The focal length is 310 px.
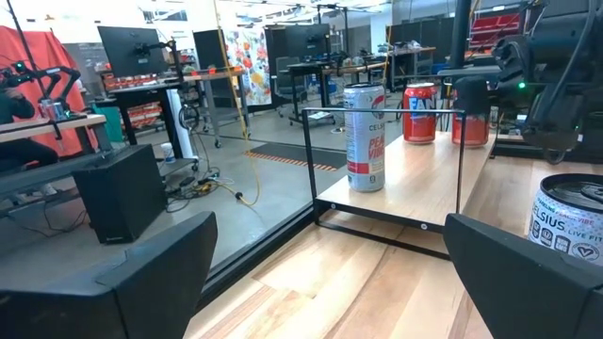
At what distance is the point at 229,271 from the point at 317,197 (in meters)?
0.167

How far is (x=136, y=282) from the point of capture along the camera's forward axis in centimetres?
6.3

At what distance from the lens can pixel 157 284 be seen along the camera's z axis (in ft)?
0.230

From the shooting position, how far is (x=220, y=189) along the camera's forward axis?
276.3cm

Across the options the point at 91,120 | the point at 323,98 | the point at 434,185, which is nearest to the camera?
the point at 434,185

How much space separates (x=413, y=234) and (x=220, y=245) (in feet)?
5.550

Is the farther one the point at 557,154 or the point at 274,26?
the point at 274,26

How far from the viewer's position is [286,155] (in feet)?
11.476

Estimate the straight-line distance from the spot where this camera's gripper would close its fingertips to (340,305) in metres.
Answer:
0.238

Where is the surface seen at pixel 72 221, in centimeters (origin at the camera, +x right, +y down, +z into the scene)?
(-184.1, 38.9, 239.4)

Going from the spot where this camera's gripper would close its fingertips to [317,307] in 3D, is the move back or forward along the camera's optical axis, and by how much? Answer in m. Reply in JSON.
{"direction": "forward", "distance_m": 0.205}

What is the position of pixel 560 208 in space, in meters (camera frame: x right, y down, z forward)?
(0.212, 0.030, 0.249)

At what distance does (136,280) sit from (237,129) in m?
5.149

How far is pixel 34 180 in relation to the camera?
1.503 metres

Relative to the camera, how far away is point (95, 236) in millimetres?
2172

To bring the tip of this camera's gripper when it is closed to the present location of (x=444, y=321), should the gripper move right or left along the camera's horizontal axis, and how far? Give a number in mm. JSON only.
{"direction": "right", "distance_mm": 121}

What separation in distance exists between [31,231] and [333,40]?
13.328ft

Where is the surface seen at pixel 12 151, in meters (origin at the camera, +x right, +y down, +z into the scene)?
(-1.746, -0.129, 1.809)

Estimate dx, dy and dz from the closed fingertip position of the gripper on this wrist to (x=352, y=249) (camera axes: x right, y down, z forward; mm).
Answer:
(54, 82, 292)

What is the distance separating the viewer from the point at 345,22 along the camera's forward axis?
4.140 m

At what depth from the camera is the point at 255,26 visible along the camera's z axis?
4.841m

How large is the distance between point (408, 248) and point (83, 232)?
2.606 metres

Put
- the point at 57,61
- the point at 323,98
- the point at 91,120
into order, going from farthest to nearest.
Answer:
the point at 323,98 > the point at 57,61 > the point at 91,120

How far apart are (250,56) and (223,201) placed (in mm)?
3370

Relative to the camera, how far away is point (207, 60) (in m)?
3.518

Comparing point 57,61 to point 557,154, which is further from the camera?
point 57,61

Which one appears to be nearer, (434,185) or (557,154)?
(434,185)
